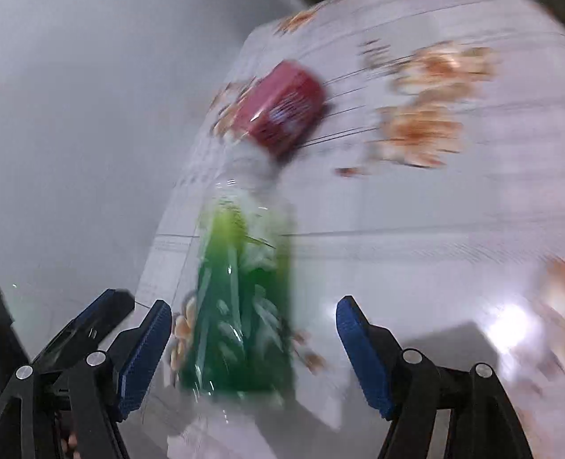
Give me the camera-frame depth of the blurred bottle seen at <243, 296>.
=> 16.3cm
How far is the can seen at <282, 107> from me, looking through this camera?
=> 22.7cm
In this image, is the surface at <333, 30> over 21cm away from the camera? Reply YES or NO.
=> YES
